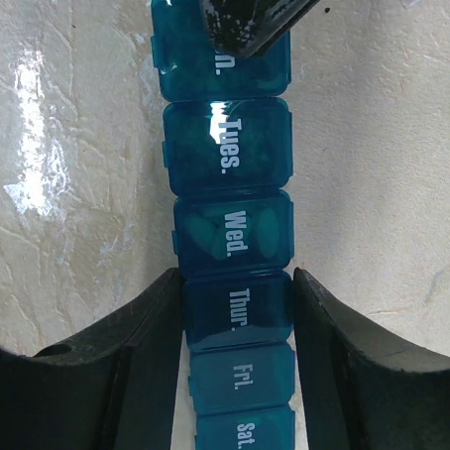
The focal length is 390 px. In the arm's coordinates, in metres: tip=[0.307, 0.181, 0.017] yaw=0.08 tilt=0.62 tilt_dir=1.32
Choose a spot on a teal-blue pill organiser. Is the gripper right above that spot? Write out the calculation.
Teal-blue pill organiser: pixel (222, 145)
Going straight down, the gripper lands at: (239, 276)
Gap right in the picture ≈ -0.008 m
Gap up in the picture ≈ 0.051 m
Picture right, in the arm's axes = (cos(yaw), sin(yaw)) = (cos(0.08), sin(0.08)) = (0.997, 0.080)
Picture up, in the arm's axes = (-sin(yaw), cos(yaw)) = (-0.080, 0.997)
Move = gap right × picture right + gap up × picture up = -0.008 × (0.997, 0.080) + 0.051 × (-0.080, 0.997) = (-0.012, 0.050) m
Target = tip + move = (0.307, 0.181) + (-0.012, 0.050) = (0.295, 0.231) m
Distance to move = √((-0.012)² + 0.050²) = 0.051 m
Lined up (within 0.02 m)? 0.051 ≥ 0.02, so no
